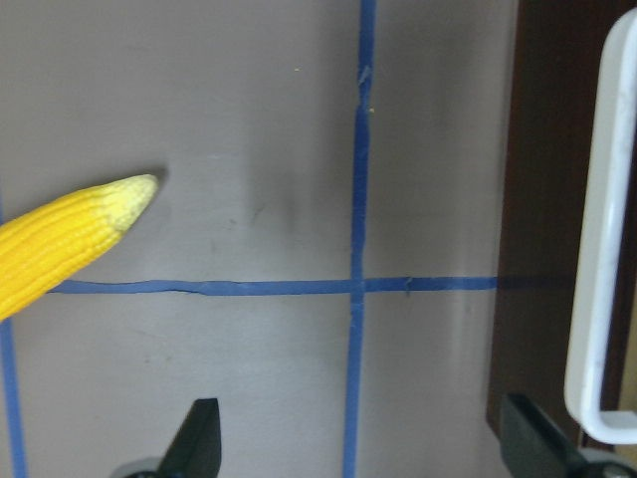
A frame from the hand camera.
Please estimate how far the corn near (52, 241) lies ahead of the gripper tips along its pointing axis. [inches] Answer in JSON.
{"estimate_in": 4.5}
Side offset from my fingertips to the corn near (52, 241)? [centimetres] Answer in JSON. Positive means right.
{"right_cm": -17.1}
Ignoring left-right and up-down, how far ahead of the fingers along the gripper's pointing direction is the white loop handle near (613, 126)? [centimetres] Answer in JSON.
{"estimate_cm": 1.5}
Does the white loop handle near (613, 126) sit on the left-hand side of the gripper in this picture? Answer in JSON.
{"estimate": false}
